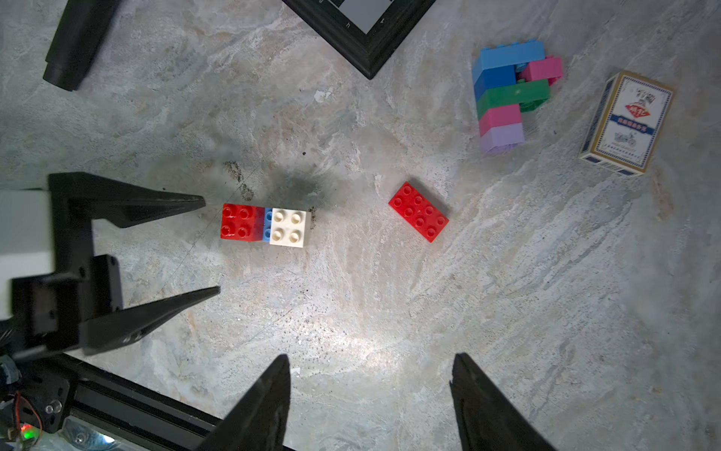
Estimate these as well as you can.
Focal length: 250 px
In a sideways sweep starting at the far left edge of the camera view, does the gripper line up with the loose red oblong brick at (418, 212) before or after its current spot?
After.

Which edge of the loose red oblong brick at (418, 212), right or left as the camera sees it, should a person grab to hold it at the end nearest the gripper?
Left.

